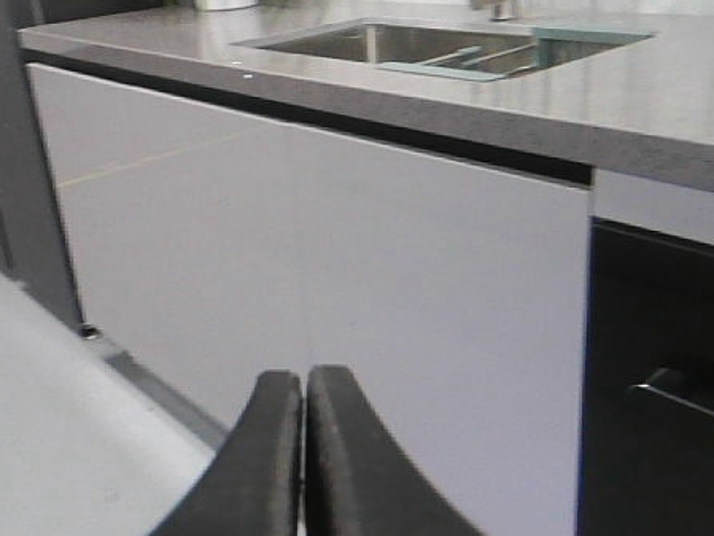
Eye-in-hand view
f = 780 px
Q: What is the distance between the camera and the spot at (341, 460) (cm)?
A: approximately 9.2 cm
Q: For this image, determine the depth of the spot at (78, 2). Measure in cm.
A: approximately 181.6 cm
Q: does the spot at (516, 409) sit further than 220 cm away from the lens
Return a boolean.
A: false
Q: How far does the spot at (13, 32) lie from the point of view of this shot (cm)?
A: approximately 174.2 cm
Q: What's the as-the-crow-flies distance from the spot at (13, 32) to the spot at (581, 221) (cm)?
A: approximately 147.3 cm
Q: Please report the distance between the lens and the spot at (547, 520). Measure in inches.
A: approximately 37.6 in
